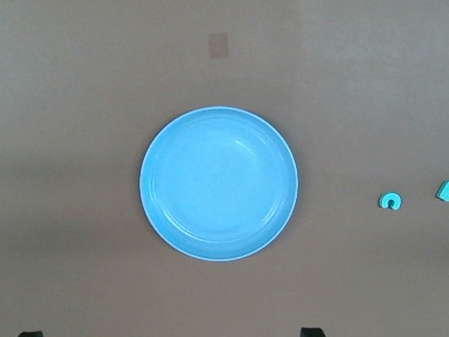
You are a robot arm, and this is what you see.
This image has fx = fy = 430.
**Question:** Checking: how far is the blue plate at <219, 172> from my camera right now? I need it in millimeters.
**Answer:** 557 millimeters

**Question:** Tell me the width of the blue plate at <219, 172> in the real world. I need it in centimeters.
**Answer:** 19.8 centimeters

